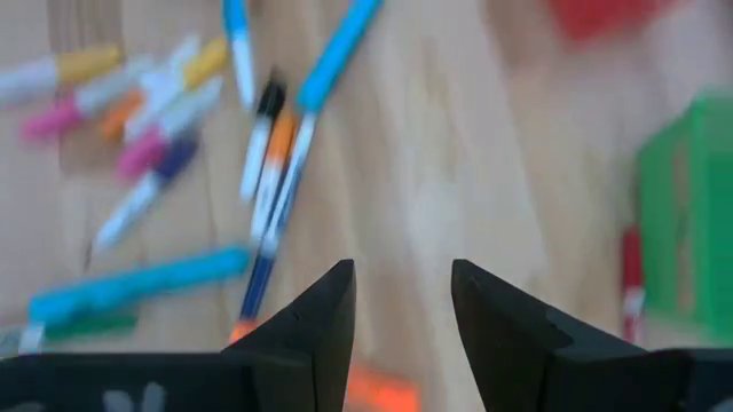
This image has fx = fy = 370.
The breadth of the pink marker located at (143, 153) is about 1.7 centimeters.
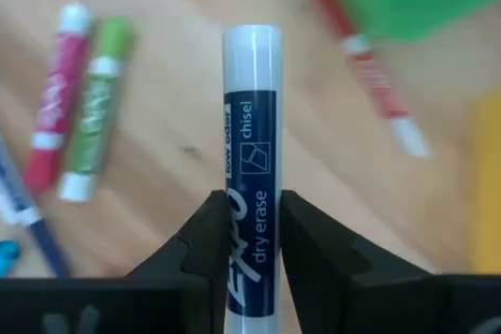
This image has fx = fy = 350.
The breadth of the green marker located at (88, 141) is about 2.0 centimeters.
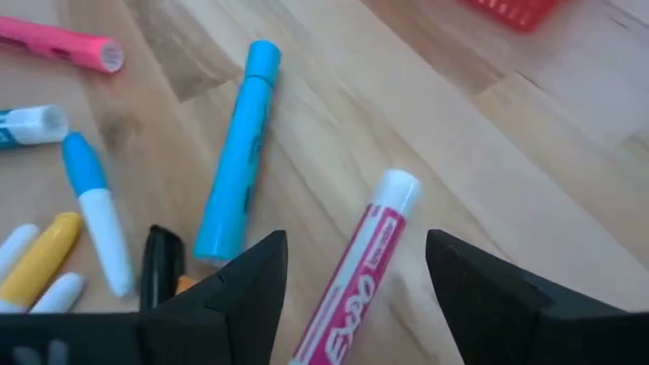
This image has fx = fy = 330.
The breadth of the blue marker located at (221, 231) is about 1.6 centimeters.
